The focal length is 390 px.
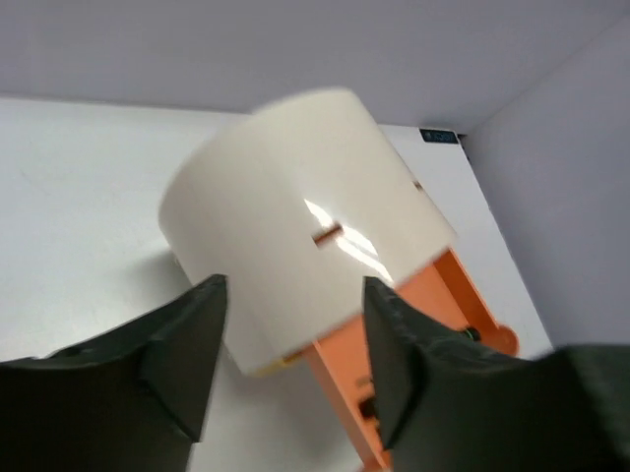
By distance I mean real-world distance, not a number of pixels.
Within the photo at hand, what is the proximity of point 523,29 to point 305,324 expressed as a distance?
1.962 feet

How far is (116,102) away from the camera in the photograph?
1.642ft

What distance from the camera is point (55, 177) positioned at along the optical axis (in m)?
0.43

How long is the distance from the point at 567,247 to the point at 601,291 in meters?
0.10

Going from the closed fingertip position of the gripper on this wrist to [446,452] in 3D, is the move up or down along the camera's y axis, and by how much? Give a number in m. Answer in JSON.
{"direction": "down", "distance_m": 0.019}

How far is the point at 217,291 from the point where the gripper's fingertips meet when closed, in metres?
0.03

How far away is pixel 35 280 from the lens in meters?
0.39

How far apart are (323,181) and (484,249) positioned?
0.56 meters

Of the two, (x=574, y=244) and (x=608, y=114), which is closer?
(x=608, y=114)

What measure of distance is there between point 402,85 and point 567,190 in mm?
379

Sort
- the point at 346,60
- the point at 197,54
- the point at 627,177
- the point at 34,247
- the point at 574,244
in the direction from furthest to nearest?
1. the point at 574,244
2. the point at 627,177
3. the point at 346,60
4. the point at 197,54
5. the point at 34,247

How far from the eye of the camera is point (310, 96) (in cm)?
30.6

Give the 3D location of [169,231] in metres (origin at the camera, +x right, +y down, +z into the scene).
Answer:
(-0.119, -0.007, 0.333)

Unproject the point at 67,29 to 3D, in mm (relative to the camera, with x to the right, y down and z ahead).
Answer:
(-244, -213, 388)

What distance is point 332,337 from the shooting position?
0.31 m

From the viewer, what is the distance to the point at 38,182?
16.66 inches

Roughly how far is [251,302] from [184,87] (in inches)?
13.95

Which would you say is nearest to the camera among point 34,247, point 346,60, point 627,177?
point 34,247

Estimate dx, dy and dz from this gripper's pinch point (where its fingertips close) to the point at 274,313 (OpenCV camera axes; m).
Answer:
(-0.019, 0.036, 0.129)

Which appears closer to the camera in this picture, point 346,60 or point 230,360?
point 230,360

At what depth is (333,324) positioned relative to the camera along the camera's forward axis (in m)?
0.26

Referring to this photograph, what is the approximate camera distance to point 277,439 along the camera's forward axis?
435mm

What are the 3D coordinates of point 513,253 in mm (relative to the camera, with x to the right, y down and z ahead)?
(439, 28, 818)

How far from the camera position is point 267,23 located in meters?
0.45

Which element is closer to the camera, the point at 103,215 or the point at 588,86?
the point at 103,215

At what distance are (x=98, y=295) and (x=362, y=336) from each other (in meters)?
0.28

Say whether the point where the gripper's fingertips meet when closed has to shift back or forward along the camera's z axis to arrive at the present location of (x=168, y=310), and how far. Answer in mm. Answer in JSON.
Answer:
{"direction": "back", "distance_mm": 44}
